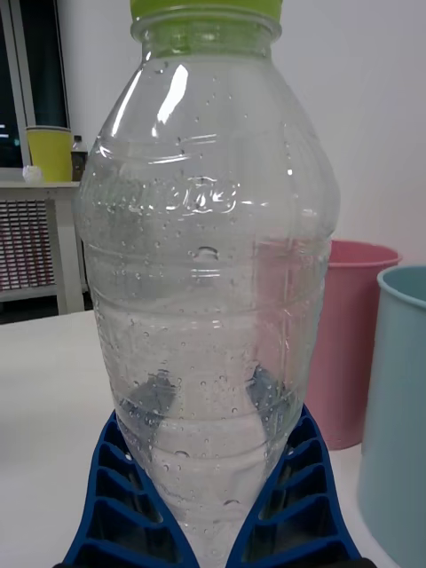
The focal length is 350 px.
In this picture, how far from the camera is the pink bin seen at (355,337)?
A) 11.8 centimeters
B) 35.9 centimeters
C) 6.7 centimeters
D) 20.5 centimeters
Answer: B
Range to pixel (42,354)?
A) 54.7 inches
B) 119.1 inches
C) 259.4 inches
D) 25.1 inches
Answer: D
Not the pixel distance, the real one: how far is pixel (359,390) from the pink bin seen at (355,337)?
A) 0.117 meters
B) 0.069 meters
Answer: B
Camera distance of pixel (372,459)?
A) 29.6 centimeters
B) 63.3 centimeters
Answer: A
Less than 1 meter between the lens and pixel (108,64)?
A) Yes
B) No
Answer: B
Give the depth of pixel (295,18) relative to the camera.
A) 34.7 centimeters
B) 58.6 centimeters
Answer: B
